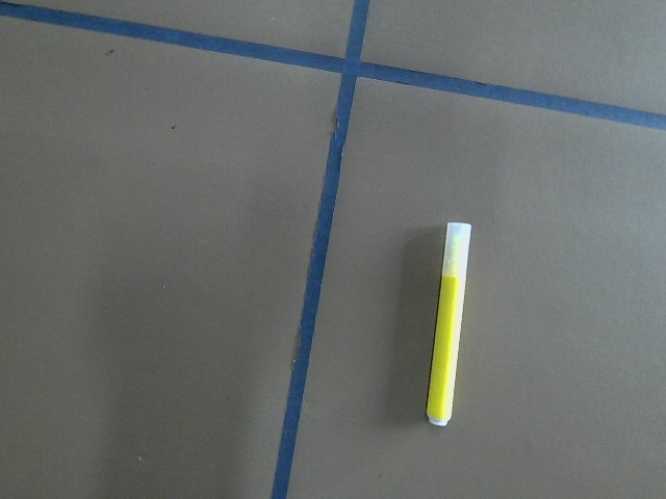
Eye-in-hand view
Pixel x=555, y=64 appears at a camera distance of 331 millimetres.
Pixel x=648, y=276 lies at roughly 332 millimetres from the camera.
From where the picture was taken, pixel x=275, y=361 is about 323 millimetres away.
The estimated depth of pixel x=149, y=54 from the camera is 322 millimetres.
